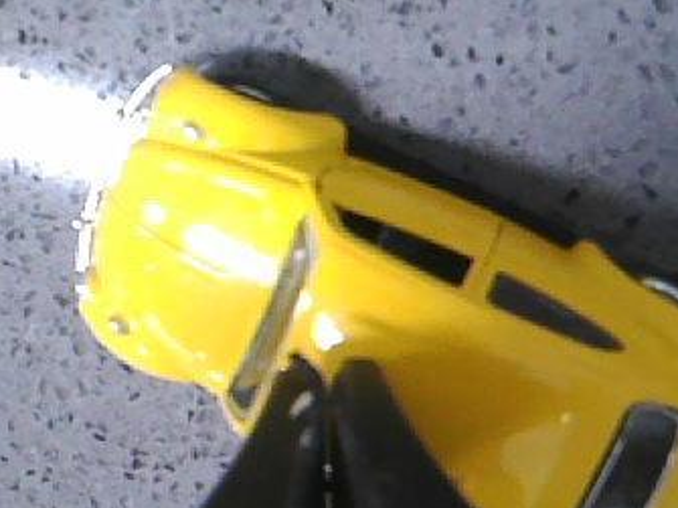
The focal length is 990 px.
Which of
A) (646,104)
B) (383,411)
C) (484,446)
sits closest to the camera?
(383,411)

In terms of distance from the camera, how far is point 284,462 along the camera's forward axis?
0.303 ft

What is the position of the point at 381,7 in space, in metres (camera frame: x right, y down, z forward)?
(0.007, -0.040, 0.157)

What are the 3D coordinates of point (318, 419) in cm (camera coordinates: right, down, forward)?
(-0.2, 1.7, 10.1)

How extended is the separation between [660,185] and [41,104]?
106mm

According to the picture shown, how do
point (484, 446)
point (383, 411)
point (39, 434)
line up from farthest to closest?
point (39, 434) > point (484, 446) > point (383, 411)

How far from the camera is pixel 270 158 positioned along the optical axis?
139 mm

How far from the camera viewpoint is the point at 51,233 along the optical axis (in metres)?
0.18

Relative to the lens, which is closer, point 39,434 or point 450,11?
point 450,11

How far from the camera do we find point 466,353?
0.13m

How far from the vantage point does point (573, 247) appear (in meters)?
0.14

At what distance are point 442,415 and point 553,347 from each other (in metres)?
0.02

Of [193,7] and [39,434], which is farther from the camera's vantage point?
[39,434]

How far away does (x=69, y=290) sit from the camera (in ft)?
0.59

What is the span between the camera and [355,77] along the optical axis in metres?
0.16

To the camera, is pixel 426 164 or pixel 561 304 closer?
pixel 561 304

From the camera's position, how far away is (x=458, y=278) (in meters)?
0.13

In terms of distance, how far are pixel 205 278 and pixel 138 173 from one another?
0.02 metres

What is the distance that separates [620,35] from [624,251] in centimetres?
3.4

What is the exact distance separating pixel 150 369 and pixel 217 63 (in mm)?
52

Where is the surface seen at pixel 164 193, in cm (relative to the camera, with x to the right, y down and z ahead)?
(-2.5, -0.9, 14.1)

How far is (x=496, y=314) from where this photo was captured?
131 millimetres
